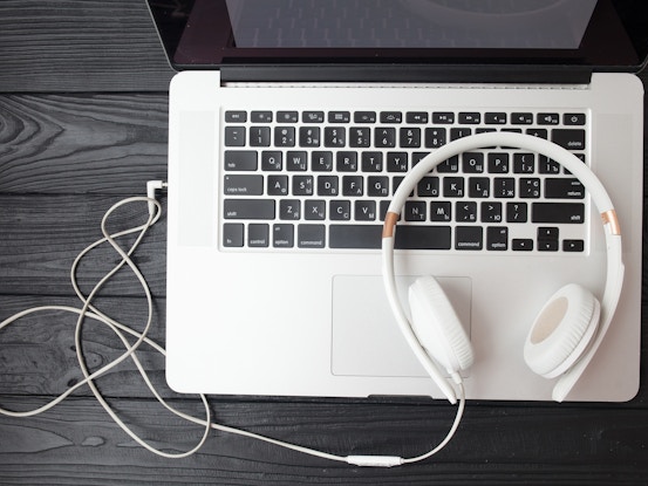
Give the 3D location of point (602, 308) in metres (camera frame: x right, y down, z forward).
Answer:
(0.25, 0.06, 0.53)

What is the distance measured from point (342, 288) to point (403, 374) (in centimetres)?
10

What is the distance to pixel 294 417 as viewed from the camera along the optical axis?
0.62 m

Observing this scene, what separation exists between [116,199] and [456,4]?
0.39 meters

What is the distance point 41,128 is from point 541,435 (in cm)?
61

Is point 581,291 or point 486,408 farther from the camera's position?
point 486,408

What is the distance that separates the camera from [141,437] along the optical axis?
626 millimetres

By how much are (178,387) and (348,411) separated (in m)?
0.17

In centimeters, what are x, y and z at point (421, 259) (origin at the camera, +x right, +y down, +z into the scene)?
(9, 2, 55)

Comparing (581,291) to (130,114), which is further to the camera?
(130,114)

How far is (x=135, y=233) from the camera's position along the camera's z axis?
24.8 inches

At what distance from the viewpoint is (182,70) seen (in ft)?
1.89

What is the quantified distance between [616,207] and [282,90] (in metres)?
0.33

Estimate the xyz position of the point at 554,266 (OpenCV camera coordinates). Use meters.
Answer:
(0.21, 0.02, 0.55)

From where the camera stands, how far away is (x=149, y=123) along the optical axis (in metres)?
0.63

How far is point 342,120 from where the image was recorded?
1.85 ft

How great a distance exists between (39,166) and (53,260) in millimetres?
101

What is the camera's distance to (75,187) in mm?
634

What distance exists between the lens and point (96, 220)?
633mm

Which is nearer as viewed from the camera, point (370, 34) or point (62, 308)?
point (370, 34)

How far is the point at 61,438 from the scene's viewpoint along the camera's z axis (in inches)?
24.9
